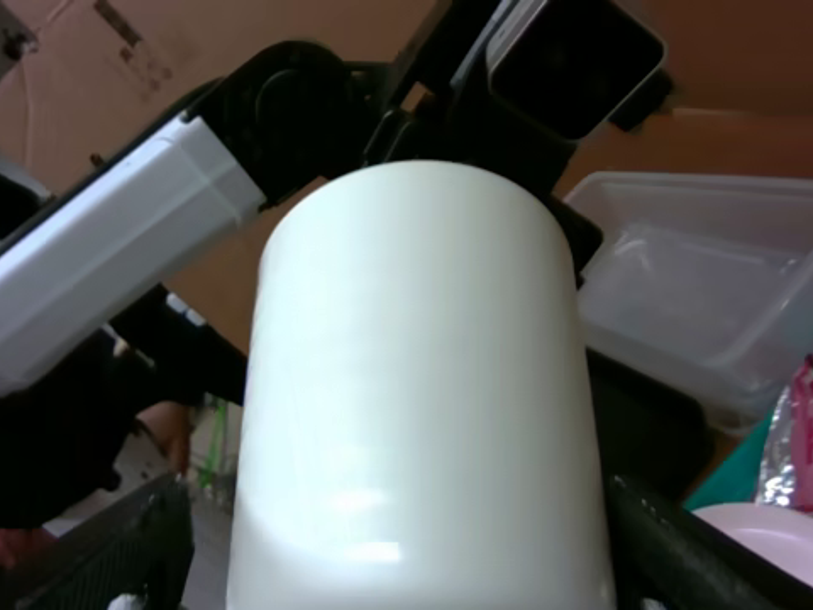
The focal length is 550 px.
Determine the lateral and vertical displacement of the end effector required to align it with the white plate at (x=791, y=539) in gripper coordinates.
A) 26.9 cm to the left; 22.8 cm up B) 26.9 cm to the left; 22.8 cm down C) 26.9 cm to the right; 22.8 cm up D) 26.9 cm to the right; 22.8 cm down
D) 26.9 cm to the right; 22.8 cm down
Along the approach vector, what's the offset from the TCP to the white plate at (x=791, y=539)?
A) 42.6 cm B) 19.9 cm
B) 19.9 cm
